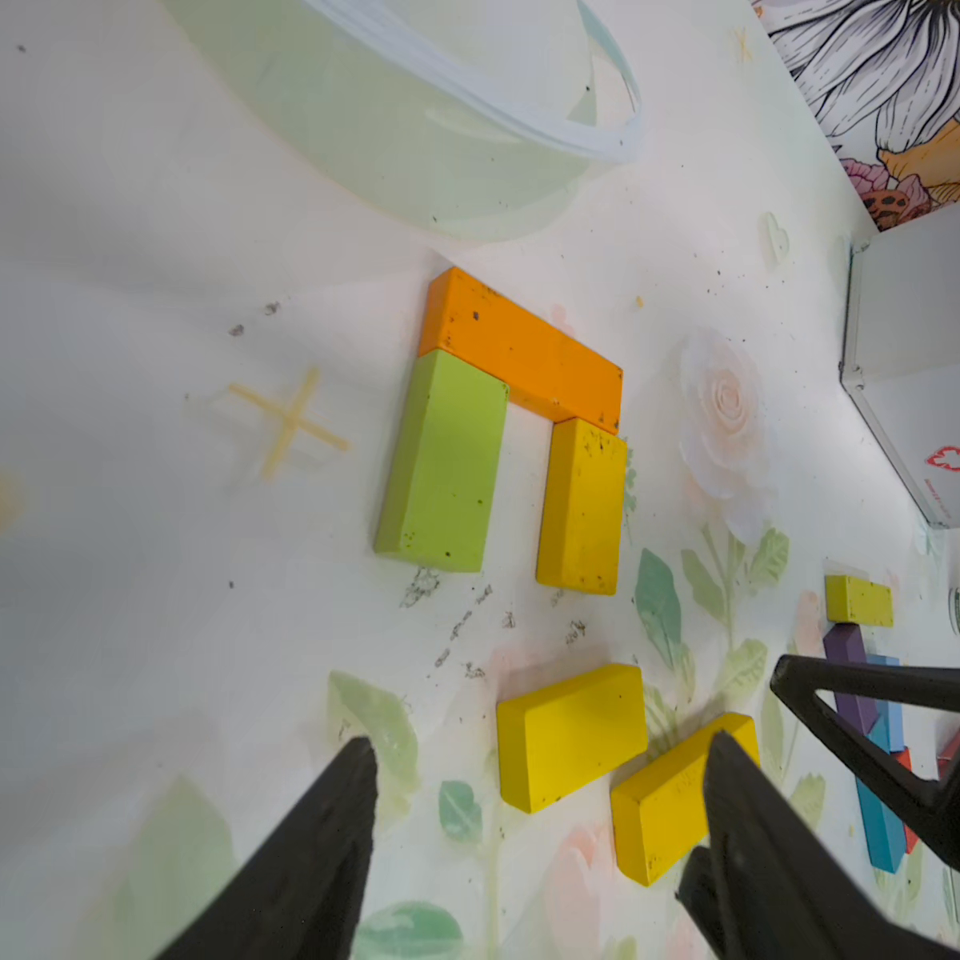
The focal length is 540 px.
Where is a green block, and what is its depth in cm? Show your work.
Pixel: (432, 531)
Edge pixels: (425, 566), (469, 365)
Span in pixels = √((469 − 425)² + (566 − 365)²) = 206 px
Physical span ≈ 6.1 cm
Depth = focal length × physical span / span in pixels = 540 × 6.1 / 206 = 16.0 cm
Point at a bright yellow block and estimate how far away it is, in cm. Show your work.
Pixel: (587, 465)
Edge pixels: (575, 589), (593, 425)
Span in pixels = √((593 − 575)² + (589 − 425)²) = 165 px
Physical span ≈ 5.9 cm
Depth = focal length × physical span / span in pixels = 540 × 5.9 / 165 = 19.3 cm
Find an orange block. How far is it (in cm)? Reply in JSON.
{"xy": [566, 382], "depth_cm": 20.4}
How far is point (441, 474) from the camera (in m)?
0.163
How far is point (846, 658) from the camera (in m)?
0.350
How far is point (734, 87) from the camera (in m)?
0.377
